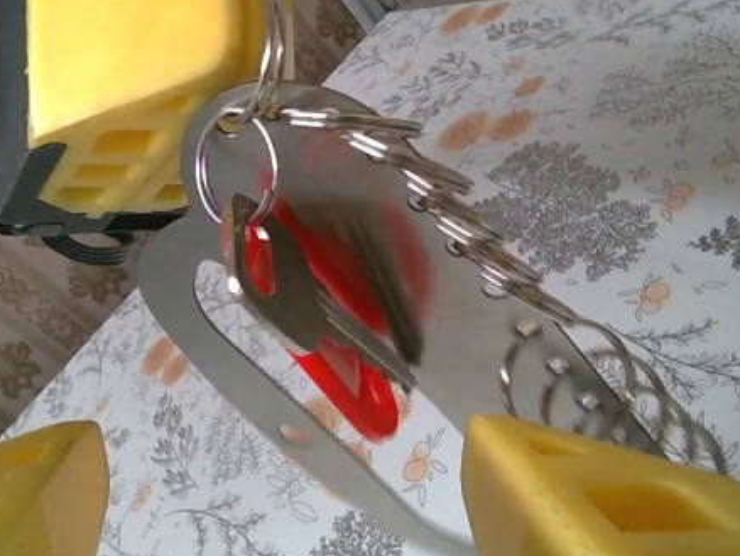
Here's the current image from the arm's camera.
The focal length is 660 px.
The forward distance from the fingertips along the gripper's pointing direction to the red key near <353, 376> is 1.7 cm.
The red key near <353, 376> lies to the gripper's right.
